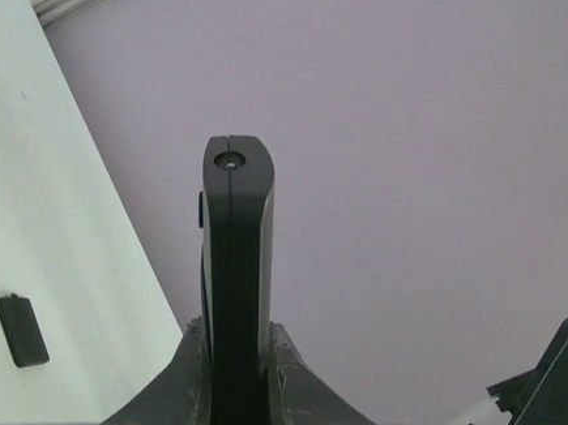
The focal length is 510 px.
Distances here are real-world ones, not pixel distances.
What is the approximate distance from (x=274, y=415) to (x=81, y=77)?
0.87 m

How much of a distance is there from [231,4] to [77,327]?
0.58 meters

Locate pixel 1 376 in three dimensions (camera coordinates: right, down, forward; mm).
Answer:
(-201, 116, 341)

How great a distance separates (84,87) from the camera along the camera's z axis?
84.2 cm

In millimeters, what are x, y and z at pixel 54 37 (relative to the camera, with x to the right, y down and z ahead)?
(-383, -292, 845)

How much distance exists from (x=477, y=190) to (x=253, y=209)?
0.79 m

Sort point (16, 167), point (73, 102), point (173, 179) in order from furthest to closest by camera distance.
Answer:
1. point (173, 179)
2. point (73, 102)
3. point (16, 167)

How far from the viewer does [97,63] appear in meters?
0.84

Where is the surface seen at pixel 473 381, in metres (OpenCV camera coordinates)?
(0.299, 0.268, 0.805)

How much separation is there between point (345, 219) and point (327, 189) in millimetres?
56

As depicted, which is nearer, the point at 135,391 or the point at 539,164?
the point at 135,391

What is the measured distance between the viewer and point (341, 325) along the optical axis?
81.7 cm

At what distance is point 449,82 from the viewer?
81.5cm

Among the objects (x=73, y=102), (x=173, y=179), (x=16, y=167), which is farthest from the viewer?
(x=173, y=179)

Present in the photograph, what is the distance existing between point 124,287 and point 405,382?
471mm

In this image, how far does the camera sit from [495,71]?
2.664 ft

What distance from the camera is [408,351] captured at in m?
0.81

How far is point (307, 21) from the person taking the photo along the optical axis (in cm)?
82.6

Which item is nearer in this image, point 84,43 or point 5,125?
point 5,125

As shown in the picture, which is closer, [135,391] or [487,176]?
[135,391]

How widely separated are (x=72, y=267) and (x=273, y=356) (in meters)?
0.47

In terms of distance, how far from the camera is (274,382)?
99mm

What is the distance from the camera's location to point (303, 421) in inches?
3.27
